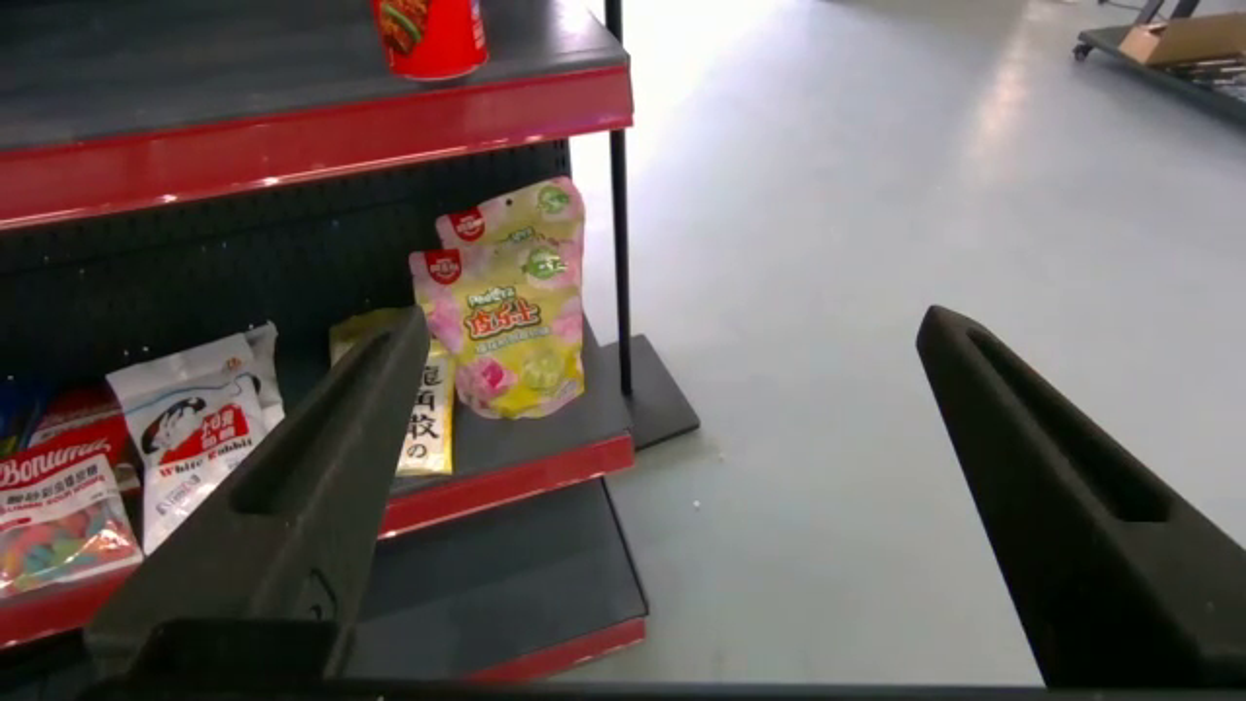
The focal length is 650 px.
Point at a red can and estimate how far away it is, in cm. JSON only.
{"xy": [425, 57], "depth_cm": 39.9}
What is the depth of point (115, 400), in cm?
75.1
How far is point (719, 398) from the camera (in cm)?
149.8
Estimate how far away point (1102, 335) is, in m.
1.65
